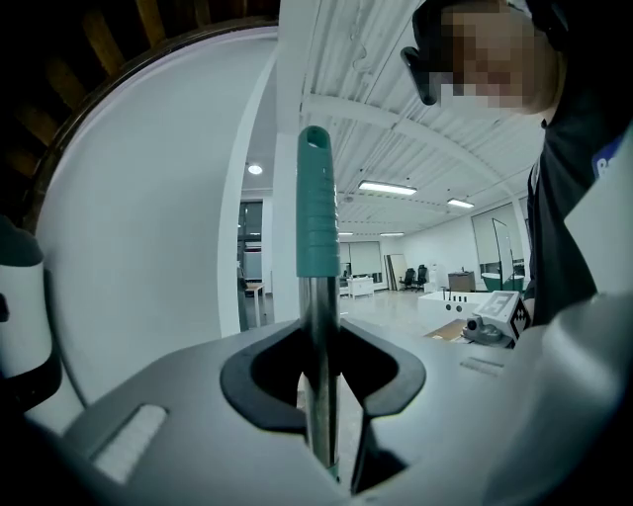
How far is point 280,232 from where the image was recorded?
3.588 feet

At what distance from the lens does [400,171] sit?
2286 mm

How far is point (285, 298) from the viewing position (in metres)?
1.027

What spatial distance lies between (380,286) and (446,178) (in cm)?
458.4

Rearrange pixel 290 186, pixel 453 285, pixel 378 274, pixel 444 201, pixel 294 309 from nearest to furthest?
pixel 294 309
pixel 290 186
pixel 444 201
pixel 453 285
pixel 378 274

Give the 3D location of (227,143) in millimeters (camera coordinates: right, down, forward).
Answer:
(-198, -226, 254)

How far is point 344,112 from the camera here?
1085mm

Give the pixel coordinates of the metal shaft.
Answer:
(319, 325)

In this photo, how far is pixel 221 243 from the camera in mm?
233

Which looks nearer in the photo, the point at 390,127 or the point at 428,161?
the point at 390,127

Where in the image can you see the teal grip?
(317, 208)

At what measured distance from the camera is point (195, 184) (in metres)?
0.228

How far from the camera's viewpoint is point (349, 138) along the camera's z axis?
1.639 meters

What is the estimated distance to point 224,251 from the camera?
24.3 centimetres

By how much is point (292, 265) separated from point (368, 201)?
9.145ft

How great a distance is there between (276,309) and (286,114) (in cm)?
163.5

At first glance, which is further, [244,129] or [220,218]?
[244,129]

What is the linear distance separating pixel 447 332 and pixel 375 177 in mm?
2578

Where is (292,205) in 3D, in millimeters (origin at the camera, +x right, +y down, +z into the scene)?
(-211, -336, 1142)
